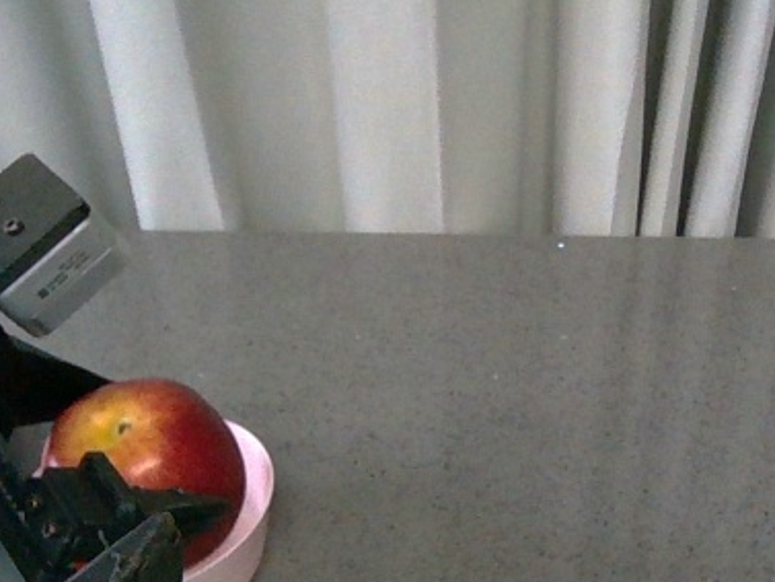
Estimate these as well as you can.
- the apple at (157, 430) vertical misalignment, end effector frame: Down: 11.0 cm.
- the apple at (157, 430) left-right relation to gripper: Left.
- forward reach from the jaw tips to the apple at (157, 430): 17.6 cm.
